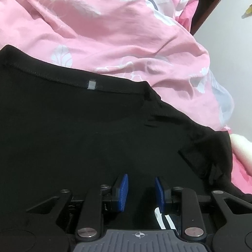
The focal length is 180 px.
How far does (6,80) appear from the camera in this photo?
5.89 inches

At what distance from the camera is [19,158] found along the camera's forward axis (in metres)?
0.115

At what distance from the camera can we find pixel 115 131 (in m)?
0.202

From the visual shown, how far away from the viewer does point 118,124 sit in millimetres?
212

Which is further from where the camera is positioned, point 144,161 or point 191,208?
point 144,161

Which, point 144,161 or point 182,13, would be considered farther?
point 182,13

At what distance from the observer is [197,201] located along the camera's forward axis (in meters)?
0.081

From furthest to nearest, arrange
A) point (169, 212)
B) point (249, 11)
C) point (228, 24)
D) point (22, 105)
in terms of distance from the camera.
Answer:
point (228, 24) → point (249, 11) → point (22, 105) → point (169, 212)

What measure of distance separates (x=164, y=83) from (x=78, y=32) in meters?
0.182

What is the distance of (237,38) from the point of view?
131.6 centimetres

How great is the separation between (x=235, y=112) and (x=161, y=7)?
1.177 metres

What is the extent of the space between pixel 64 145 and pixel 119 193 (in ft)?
0.236

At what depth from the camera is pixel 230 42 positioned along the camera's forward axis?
1.376 m

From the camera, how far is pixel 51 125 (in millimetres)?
156

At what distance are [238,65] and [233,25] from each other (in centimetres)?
46.8

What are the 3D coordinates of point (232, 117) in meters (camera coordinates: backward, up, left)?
(-1.320, 0.078, -0.877)

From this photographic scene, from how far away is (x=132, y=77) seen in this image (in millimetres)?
280

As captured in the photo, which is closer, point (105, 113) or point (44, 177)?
point (44, 177)

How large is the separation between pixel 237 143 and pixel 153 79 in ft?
1.109

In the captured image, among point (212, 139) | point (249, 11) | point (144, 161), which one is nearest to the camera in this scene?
point (144, 161)

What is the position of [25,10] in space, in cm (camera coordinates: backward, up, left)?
(-21.7, 18.9, 16.6)

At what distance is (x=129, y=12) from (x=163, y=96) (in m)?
0.181

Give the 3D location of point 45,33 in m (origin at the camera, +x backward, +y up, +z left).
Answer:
(-0.217, 0.132, 0.117)
